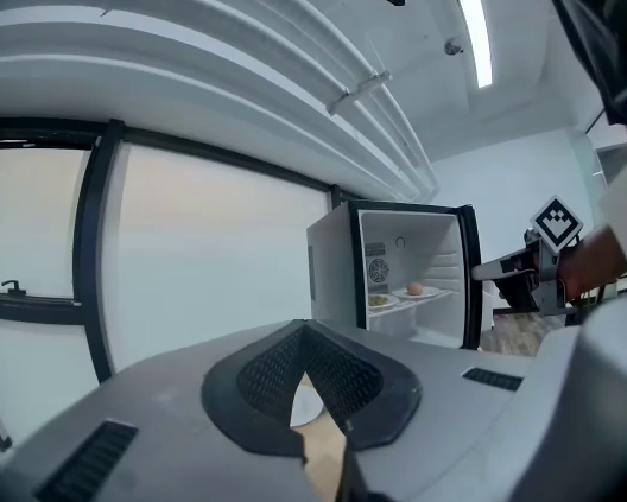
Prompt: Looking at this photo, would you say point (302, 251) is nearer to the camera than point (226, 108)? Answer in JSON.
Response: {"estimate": false}

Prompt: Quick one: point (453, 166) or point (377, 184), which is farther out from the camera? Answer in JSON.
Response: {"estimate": "point (453, 166)"}

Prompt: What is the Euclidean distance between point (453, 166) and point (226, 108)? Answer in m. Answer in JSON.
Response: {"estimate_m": 3.21}

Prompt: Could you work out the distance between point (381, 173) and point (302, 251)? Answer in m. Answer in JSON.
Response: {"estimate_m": 1.27}

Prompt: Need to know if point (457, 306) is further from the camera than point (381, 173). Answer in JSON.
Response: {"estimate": false}

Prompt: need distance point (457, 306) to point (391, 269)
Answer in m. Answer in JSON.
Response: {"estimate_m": 0.26}

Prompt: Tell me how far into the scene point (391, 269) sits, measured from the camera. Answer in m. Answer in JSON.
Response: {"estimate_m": 0.64}

